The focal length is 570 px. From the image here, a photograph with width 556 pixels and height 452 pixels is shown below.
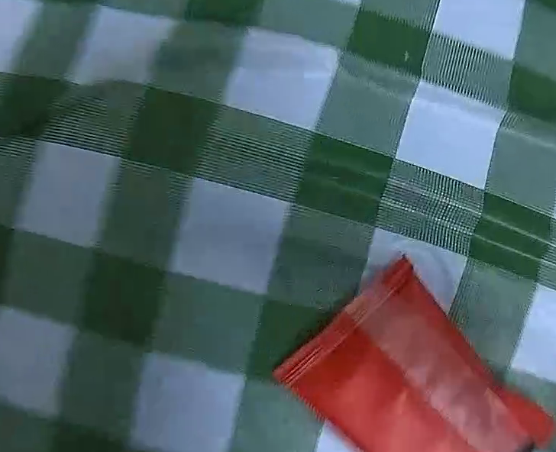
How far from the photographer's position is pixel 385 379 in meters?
0.178

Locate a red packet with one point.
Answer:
(412, 408)

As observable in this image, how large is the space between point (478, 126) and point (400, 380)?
9.5 centimetres

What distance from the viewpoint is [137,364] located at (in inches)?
7.14

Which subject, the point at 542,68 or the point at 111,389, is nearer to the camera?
the point at 111,389

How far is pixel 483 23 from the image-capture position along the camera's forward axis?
203 millimetres

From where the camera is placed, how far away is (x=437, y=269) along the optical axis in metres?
0.187

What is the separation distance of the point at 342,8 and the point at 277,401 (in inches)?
5.62

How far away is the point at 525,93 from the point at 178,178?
0.429 ft

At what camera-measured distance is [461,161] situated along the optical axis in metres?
0.193

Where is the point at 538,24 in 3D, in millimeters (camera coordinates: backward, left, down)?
(-204, -102, -86)

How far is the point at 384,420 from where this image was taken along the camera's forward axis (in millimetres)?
176

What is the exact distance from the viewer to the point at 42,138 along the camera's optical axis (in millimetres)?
193

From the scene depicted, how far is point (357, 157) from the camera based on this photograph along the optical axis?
19.3cm

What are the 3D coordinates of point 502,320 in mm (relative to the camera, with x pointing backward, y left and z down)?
(-185, -78, 32)

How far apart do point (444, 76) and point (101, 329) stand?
0.150m

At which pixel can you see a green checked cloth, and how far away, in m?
[244,68], 0.197 m
